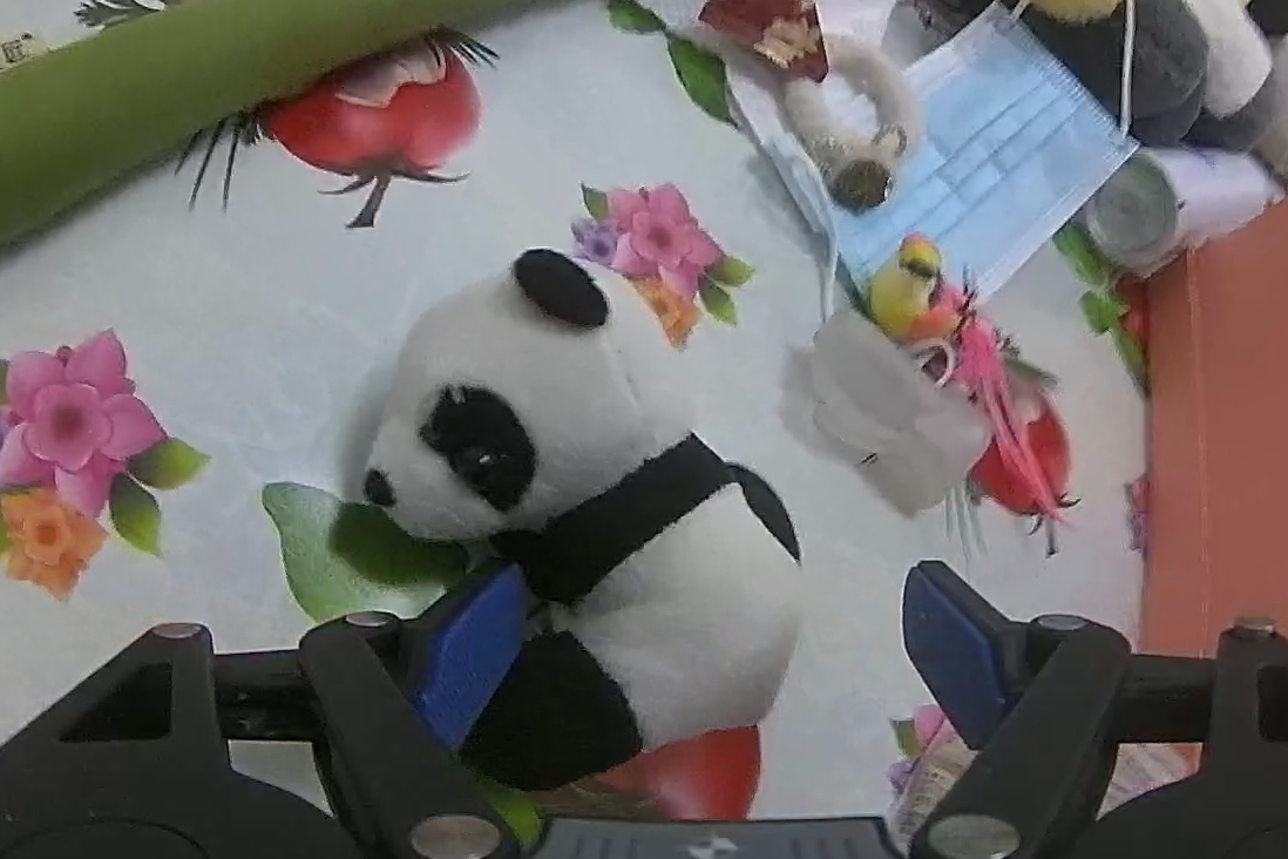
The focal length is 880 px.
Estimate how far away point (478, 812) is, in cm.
6.4
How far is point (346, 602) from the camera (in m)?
0.172
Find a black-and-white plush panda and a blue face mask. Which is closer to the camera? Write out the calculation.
Black-and-white plush panda: pixel (580, 482), depth ≈ 15.5 cm
Blue face mask: pixel (990, 154), depth ≈ 35.8 cm
Comparison: 15.5 < 35.8
Closer to the camera: black-and-white plush panda
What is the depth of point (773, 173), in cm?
30.7
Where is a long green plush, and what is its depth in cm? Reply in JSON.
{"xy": [251, 60], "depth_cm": 18.8}
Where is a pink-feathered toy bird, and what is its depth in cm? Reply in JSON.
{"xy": [937, 318], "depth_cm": 28.4}
